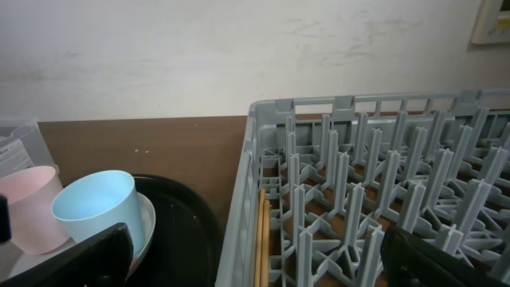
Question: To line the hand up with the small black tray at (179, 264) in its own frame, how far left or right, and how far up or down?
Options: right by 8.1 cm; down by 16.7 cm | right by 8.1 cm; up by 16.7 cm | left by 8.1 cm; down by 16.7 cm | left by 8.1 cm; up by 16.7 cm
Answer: left by 8.1 cm; down by 16.7 cm

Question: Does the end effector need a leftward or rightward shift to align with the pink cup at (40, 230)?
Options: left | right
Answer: left

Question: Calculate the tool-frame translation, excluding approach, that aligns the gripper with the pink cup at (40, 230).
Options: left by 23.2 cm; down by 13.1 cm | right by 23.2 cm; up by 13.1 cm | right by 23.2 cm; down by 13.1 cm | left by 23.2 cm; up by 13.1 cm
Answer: left by 23.2 cm; down by 13.1 cm

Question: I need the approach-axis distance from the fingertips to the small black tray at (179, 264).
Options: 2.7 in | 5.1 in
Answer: 5.1 in

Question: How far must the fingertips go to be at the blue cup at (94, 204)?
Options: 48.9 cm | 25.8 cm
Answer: 25.8 cm

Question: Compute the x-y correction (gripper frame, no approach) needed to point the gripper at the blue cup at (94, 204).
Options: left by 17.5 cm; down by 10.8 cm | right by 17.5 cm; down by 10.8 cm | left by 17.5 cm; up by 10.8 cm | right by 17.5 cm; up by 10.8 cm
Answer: left by 17.5 cm; down by 10.8 cm

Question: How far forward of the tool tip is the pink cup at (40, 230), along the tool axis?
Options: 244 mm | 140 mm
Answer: 140 mm

